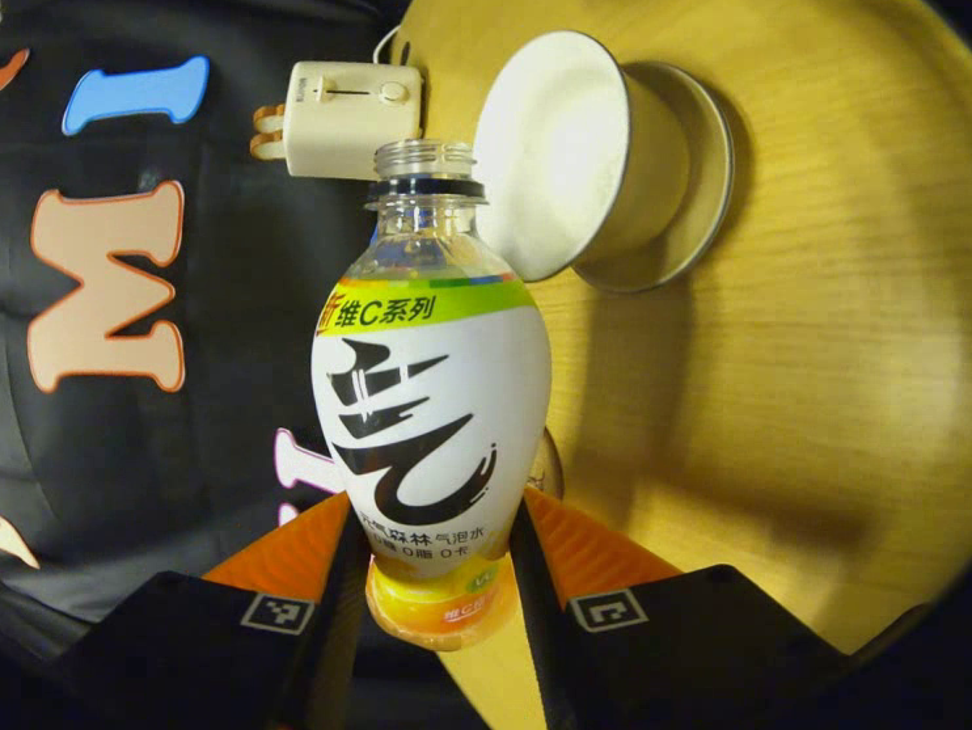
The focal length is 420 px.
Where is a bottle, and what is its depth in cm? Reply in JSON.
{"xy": [431, 345], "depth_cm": 7.6}
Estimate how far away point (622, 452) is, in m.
0.14
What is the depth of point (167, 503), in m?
0.56
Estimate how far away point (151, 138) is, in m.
0.54
